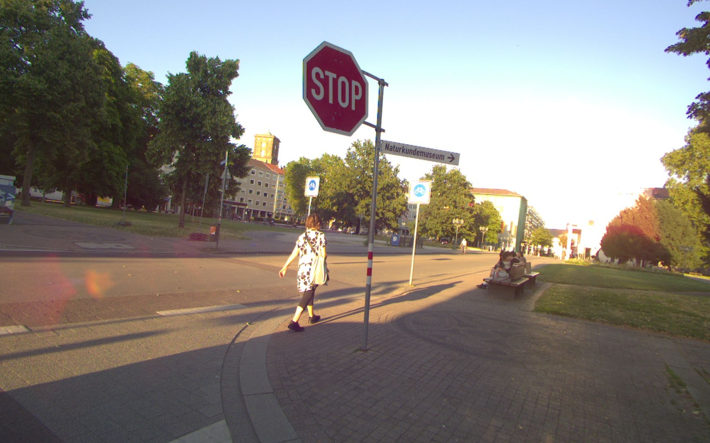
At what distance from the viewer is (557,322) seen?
7620 millimetres

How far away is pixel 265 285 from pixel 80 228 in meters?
12.2

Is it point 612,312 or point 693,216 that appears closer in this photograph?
point 612,312

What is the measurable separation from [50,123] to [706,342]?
31.0 meters

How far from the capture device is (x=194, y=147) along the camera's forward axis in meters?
20.2

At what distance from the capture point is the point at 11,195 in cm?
1429

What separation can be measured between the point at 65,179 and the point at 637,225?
3527 inches

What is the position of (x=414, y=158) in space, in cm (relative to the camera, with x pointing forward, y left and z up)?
(471, -74, 74)

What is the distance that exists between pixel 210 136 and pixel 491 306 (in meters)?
16.9

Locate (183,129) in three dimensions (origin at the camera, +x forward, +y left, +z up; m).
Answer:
(21.70, 9.63, 4.97)

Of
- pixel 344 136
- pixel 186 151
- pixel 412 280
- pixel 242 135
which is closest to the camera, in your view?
pixel 344 136

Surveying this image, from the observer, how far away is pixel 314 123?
4039 millimetres

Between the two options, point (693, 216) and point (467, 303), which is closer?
point (467, 303)

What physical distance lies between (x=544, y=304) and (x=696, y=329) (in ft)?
9.27

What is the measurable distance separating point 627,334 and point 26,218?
24568mm

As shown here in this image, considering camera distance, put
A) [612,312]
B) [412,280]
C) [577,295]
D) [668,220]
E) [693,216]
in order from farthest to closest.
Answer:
1. [693,216]
2. [668,220]
3. [412,280]
4. [577,295]
5. [612,312]

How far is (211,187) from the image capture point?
1993 centimetres

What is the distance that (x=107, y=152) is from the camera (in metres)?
32.5

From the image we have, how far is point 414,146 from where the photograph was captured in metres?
4.71

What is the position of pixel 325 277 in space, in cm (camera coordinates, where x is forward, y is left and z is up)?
(551, 42, -77)

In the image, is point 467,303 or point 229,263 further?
point 229,263

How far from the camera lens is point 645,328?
7465 mm

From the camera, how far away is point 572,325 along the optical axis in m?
7.45
